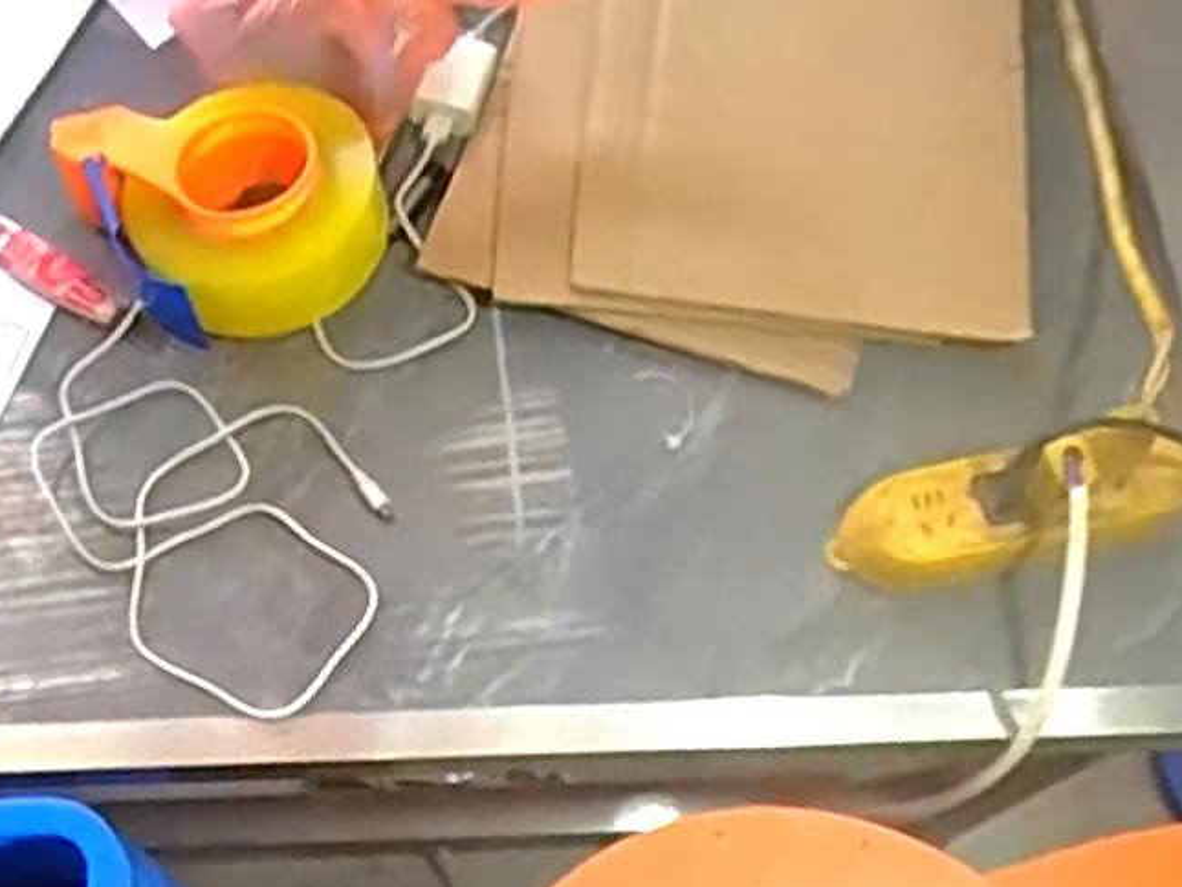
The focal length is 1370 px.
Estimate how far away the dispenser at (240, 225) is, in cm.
75.2
